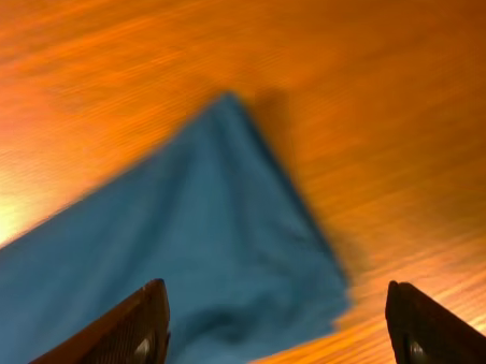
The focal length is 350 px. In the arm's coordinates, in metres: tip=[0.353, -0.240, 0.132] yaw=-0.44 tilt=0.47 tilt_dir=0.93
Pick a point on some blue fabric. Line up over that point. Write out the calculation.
Blue fabric: pixel (197, 222)
Going straight down, the gripper lands at: (265, 226)
Error right in the image ≈ -0.046 m
Error up in the image ≈ 0.002 m
Image right, in the arm's axes = (cos(yaw), sin(yaw)) = (cos(-0.44), sin(-0.44)) = (0.905, -0.426)
Image up, in the arm's axes = (-sin(yaw), cos(yaw)) = (0.426, 0.905)
Move = error right × image right + error up × image up = -0.046 × (0.905, -0.426) + 0.002 × (0.426, 0.905) = (-0.041, 0.021) m
Target = tip + move = (0.353, -0.240) + (-0.041, 0.021) = (0.312, -0.219) m
Length of the move = √((-0.041)² + 0.021²) = 0.046 m
Lined up already (within 0.02 m)? 0.046 ≥ 0.02, so no
